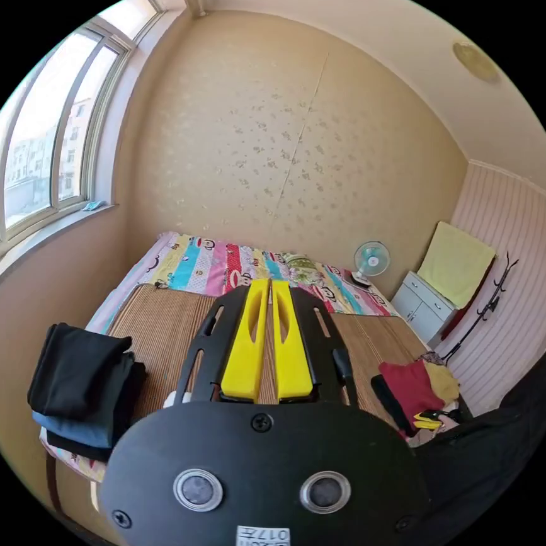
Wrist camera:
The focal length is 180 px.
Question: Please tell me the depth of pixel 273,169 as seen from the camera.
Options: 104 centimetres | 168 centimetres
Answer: 104 centimetres

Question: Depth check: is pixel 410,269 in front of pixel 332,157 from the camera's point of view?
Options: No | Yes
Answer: No

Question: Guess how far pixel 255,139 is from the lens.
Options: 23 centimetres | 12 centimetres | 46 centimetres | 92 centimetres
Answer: 92 centimetres

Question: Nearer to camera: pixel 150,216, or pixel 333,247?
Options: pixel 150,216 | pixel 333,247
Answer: pixel 150,216

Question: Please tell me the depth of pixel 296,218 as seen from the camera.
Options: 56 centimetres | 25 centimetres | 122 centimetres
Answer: 122 centimetres

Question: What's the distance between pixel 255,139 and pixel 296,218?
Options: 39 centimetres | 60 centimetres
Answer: 60 centimetres

